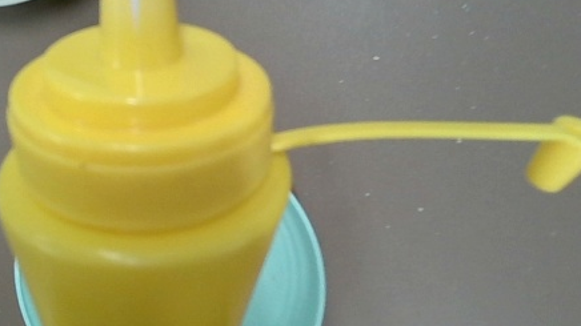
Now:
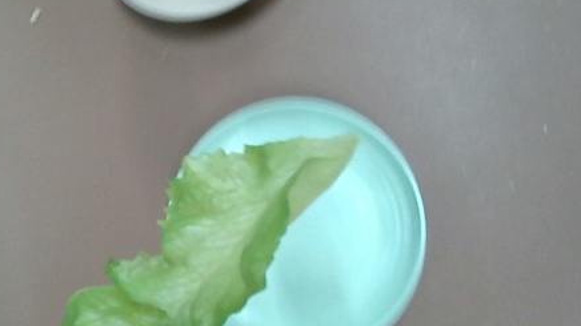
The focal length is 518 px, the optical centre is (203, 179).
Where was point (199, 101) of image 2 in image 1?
hidden
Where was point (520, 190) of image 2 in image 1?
[429, 213]
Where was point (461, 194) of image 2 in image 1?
[364, 221]
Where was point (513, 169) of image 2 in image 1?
[422, 189]
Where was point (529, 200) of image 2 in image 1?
[439, 224]
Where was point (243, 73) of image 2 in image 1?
hidden
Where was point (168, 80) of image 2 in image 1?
out of view
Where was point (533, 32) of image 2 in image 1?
[449, 12]
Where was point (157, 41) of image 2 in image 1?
out of view
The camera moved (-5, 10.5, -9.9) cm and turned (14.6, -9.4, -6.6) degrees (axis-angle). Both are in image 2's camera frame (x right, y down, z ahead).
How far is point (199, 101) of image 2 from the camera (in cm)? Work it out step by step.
Same point in image 1: hidden, so can't triangulate
Depth ~ 45.7 cm
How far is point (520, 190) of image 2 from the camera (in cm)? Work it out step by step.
Same point in image 1: (429, 213)
Lens distortion: small
Corrected for the turn = (429, 213) rotated by (-14.6, 9.4, 6.6) degrees = (543, 397)
Disparity in y = 397 - 190 = 207 px
Pixels from centre = 397 - 179 = 218 px
Depth = (focal length * move down - pixels from centre * move ahead) / disparity = (518 * 10.5 - 218 * (-9.9)) / 207 = (5439 - (-2158.2)) / 207 = 7597.2 / 207 = 36.7 cm
